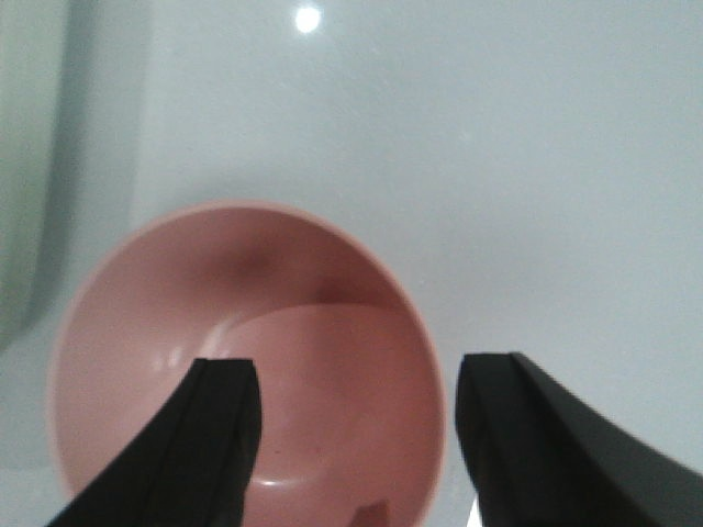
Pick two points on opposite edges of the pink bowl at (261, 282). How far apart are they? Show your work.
Physical span ≈ 12.8 cm
Edge pixels: (53, 363), (435, 363)
Apparent span = 435 - 53 = 382 px
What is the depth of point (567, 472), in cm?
8.0
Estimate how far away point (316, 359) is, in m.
0.216
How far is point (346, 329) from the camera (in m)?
0.211
